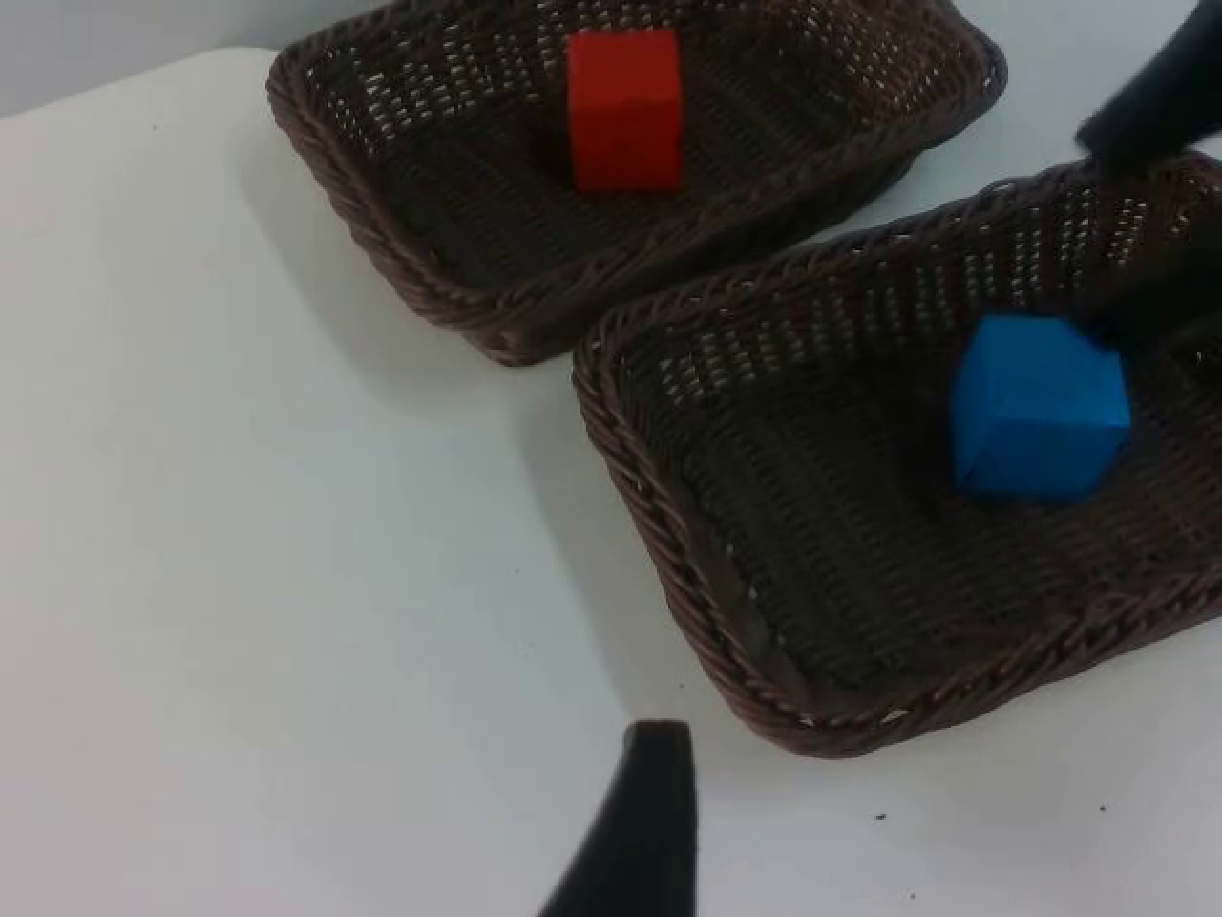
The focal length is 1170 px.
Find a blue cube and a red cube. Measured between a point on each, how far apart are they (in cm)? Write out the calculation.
Blue cube: pixel (1041, 421), depth ~ 42.1 cm
Red cube: pixel (625, 96), depth ~ 50.5 cm
Gap across the image ~ 20.6 cm
Depth gap = 50.5 - 42.1 = 8.4 cm
Distance = sqrt(gap across the image**2 + depth gap**2) = sqrt(20.6**2 + 8.4**2) = 22.2 cm
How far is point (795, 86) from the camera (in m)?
0.59
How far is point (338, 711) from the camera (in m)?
0.43
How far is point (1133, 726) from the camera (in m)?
0.43
